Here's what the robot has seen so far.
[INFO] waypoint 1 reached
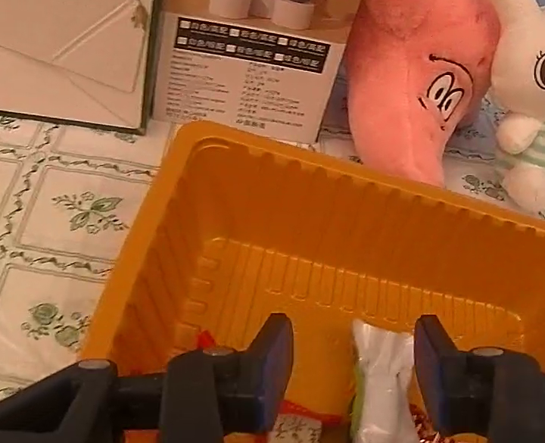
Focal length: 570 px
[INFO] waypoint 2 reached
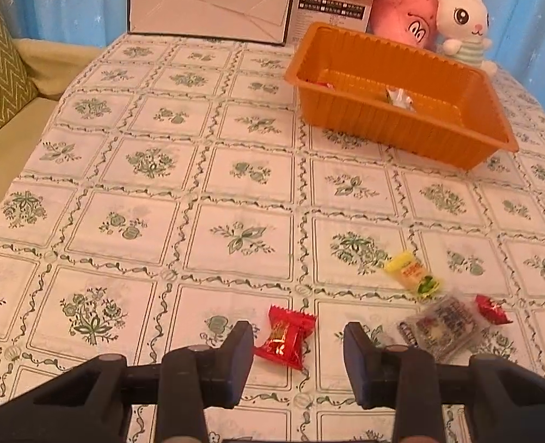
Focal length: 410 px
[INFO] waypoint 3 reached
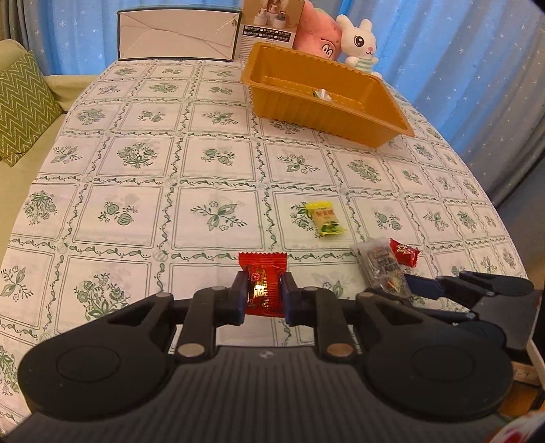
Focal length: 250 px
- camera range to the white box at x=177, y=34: 42.3 centimeters
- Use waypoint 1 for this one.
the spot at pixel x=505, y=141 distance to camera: 41.6 centimeters
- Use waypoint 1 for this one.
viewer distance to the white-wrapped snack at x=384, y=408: 27.1 centimeters
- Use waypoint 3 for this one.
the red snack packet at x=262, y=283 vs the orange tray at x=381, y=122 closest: the red snack packet
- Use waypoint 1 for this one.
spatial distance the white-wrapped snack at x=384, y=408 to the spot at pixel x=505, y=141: 25.0 centimeters
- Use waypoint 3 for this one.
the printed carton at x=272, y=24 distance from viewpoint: 45.6 centimeters
